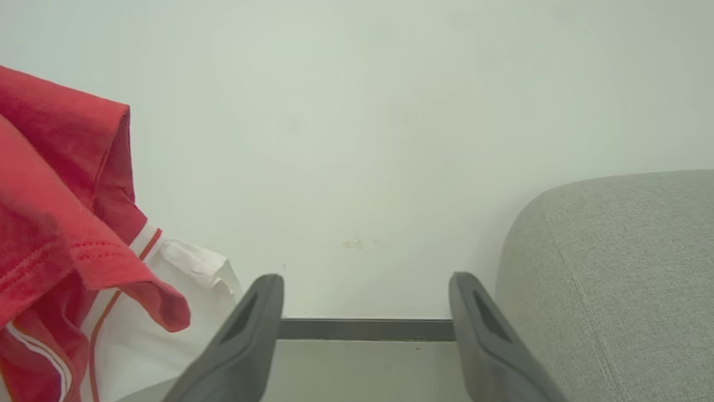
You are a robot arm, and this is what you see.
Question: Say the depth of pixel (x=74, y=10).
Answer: roughly 638 millimeters

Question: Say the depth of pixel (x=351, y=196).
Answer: roughly 667 millimeters

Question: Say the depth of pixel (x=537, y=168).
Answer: roughly 589 millimeters

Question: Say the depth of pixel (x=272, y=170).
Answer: roughly 676 millimeters

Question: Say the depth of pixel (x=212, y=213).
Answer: roughly 731 millimeters

